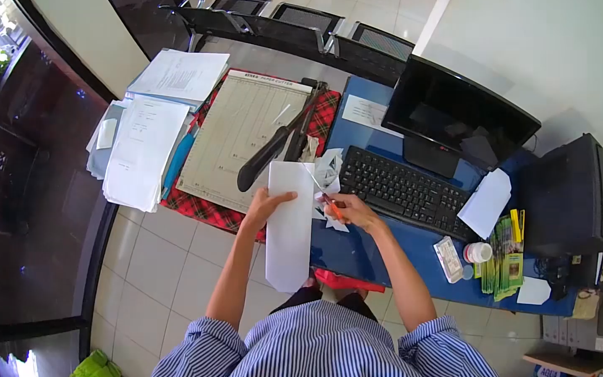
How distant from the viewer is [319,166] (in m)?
0.701

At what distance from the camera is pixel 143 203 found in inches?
24.87

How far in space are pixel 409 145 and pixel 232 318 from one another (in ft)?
2.105

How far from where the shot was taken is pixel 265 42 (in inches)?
54.95

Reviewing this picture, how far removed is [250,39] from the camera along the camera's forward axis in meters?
1.444

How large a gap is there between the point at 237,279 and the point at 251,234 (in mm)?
93

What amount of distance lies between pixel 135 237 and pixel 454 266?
1705 millimetres

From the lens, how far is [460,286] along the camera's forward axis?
2.005ft

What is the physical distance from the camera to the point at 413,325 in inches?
15.26

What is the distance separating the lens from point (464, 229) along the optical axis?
63.6 cm

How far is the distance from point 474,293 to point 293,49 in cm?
150.0

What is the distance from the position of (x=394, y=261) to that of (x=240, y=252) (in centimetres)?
29.1

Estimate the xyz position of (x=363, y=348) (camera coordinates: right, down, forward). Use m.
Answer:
(0.110, 0.293, 0.396)

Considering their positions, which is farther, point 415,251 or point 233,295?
point 415,251

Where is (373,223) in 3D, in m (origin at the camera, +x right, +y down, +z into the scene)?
(0.143, 0.070, 0.498)

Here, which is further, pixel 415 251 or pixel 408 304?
pixel 415 251

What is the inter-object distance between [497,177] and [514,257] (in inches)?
10.33

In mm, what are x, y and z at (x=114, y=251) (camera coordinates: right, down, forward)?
(-1281, 432, 1384)

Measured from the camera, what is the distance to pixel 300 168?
55.0 cm

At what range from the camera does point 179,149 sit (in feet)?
2.243
